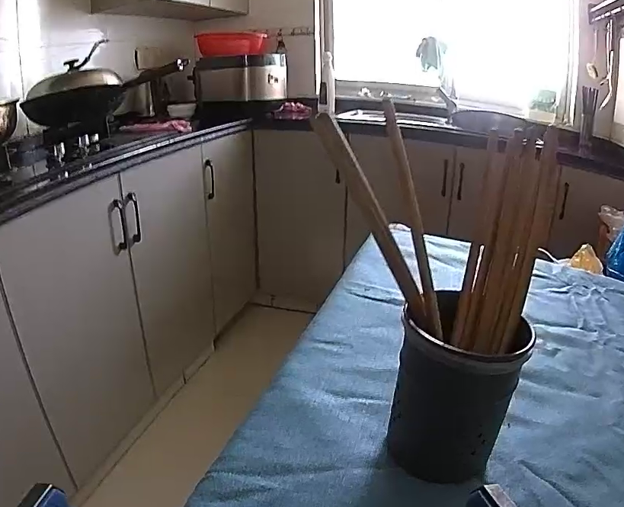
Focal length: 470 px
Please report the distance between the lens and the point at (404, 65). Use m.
around 2.04 m
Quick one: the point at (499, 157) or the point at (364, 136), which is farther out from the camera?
the point at (364, 136)
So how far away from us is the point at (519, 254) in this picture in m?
around 0.28 m
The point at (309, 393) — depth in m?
around 0.34 m
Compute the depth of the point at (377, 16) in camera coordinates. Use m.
around 1.99 m
